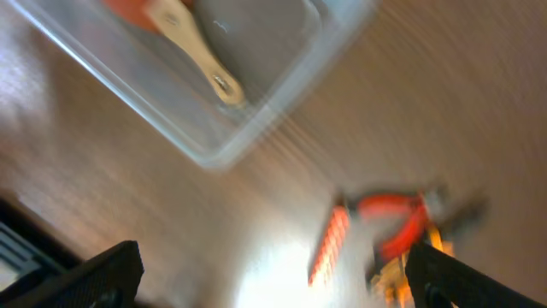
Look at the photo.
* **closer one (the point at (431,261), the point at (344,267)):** The point at (431,261).
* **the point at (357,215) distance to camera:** 32.6cm.
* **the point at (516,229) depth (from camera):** 31.1cm.
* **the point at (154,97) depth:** 31.9cm.
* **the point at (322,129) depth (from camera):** 30.8cm.
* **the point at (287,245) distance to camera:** 34.6cm.
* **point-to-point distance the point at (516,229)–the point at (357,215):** 17.7cm.
